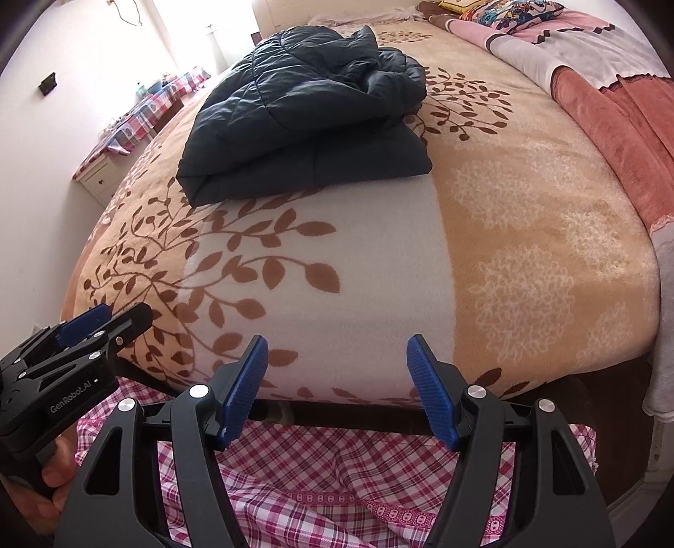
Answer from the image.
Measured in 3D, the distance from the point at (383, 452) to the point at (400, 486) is 42 millimetres.
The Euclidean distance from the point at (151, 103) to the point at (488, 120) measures 1770 millimetres.
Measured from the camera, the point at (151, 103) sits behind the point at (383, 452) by 818 millimetres.
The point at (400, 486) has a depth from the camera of 187 millimetres.
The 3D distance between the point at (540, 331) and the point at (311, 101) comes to 262 millimetres.
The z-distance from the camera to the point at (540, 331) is 157 millimetres.
